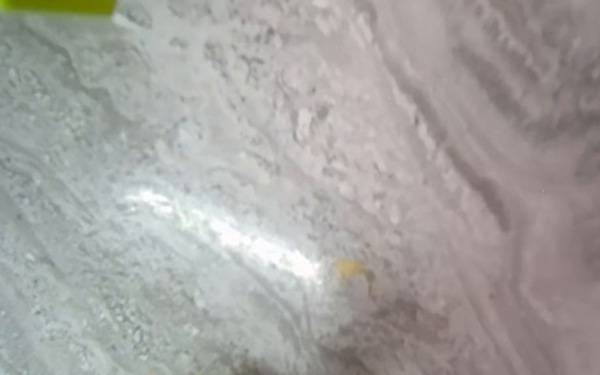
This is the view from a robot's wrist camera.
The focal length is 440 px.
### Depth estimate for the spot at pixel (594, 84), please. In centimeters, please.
Roughly 7.1 centimeters

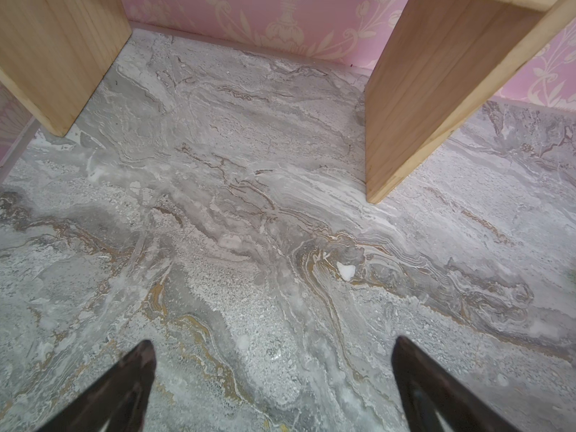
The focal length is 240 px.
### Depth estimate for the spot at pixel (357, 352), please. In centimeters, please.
Roughly 24.1 centimeters

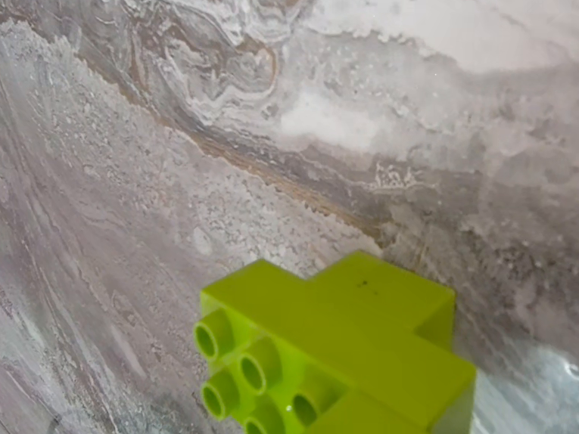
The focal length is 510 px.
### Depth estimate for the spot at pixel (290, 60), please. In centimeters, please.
Roughly 13.7 centimeters

